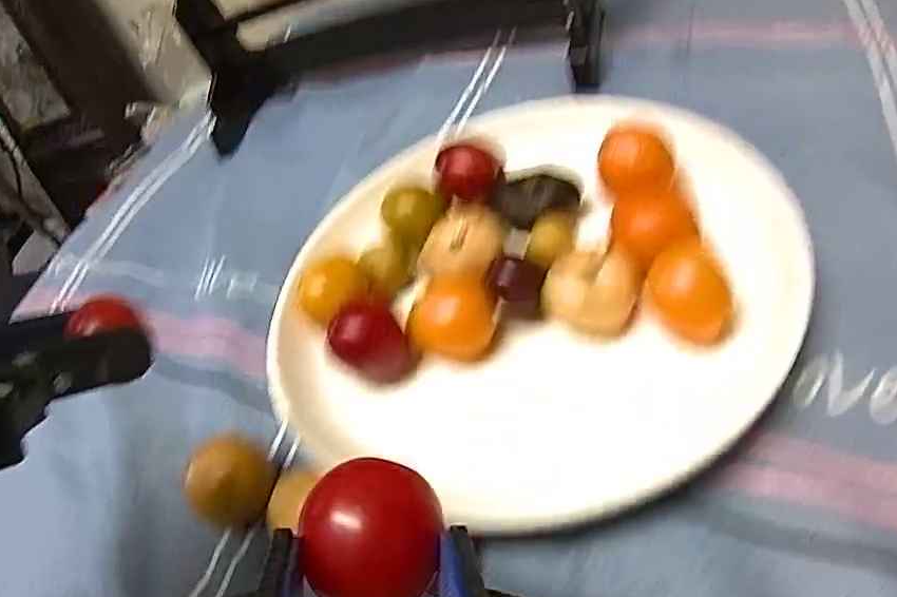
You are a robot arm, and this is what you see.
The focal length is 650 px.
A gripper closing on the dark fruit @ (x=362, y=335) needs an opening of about 1.2in.
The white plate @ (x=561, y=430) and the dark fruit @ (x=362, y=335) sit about 3.8in from each other.
